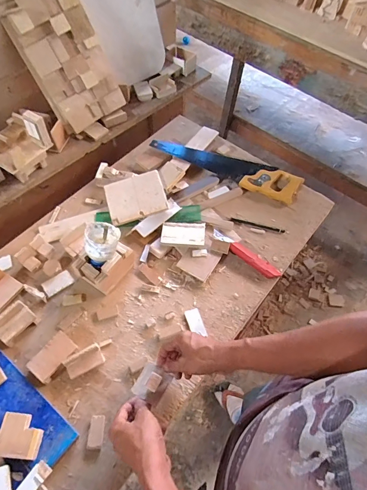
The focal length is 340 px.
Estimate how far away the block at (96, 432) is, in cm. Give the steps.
Edges: (98, 415), (93, 450)
Physical span ≈ 6.1 cm
Apparent span = √((98 − 93)² + (450 − 415)²) = 35 px
Distance from the camera = focal length × physical span ÷ apparent span = 340 × 6.1 ÷ 35 = 59.3 cm
